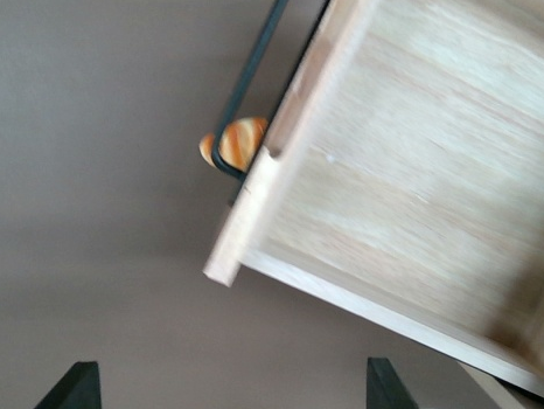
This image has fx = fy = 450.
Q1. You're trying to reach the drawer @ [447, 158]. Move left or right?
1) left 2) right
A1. 2)

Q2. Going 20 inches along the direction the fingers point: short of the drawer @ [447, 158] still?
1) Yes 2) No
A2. 2)

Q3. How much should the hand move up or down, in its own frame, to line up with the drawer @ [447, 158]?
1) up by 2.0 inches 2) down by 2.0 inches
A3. 1)

